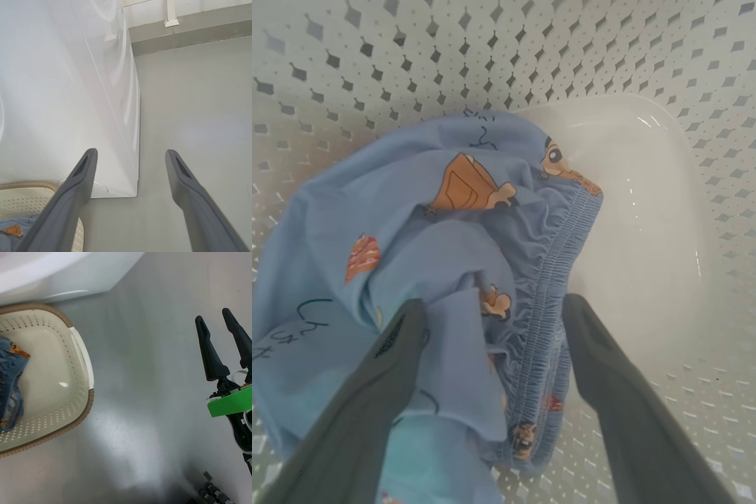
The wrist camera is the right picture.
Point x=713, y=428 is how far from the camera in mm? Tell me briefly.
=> The photo places point x=713, y=428 at a depth of 174mm.
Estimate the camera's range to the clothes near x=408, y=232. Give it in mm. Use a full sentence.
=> In camera coordinates, the clothes near x=408, y=232 have a depth of 122mm.
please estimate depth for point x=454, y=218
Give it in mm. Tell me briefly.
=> Point x=454, y=218 lies at roughly 139mm from the camera.
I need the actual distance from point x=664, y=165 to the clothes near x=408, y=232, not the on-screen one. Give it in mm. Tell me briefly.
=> Going straight from point x=664, y=165 to the clothes near x=408, y=232 covers 156mm.
